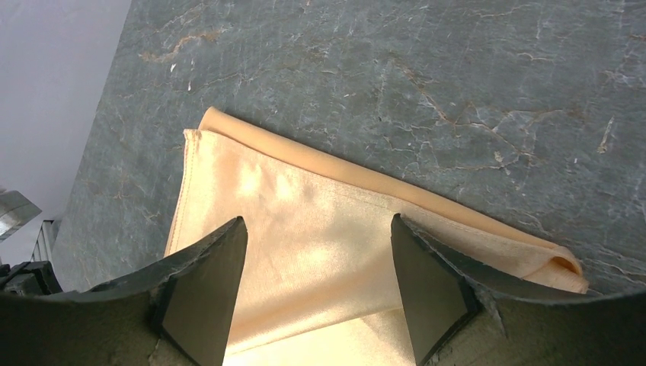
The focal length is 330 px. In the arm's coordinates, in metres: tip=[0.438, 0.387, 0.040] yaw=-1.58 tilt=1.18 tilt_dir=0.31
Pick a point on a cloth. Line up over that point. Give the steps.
Cloth: at (319, 313)
Spot straight below the gripper: (351, 224)
Offset right in the picture ≈ -0.022 m
Offset up in the picture ≈ -0.046 m
Picture right, in the arm's axes = (cos(yaw), sin(yaw)) = (cos(-1.58), sin(-1.58)) = (-0.009, -1.000)
Picture up, in the arm's axes = (-sin(yaw), cos(yaw)) = (1.000, -0.009)
Move = offset right · picture right + offset up · picture up = -0.022 · (-0.009, -1.000) + (-0.046) · (1.000, -0.009) = (-0.046, 0.022) m
New position = tip + move = (0.438, 0.387) + (-0.046, 0.022) = (0.392, 0.409) m
Distance to move = √((-0.046)² + 0.022²) = 0.051 m
Lined up before moving (within 0.02 m)? 0.051 ≥ 0.02, so no
